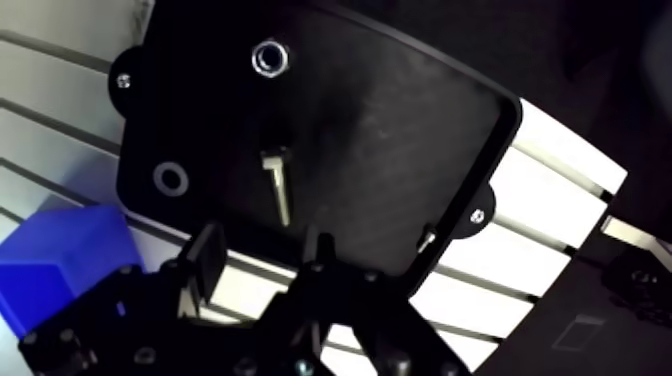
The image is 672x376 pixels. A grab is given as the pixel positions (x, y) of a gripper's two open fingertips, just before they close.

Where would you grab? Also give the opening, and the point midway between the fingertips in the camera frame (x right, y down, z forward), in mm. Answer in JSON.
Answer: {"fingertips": [[254, 23], [294, 88]], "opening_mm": 41, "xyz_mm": [-29, -72, 183]}

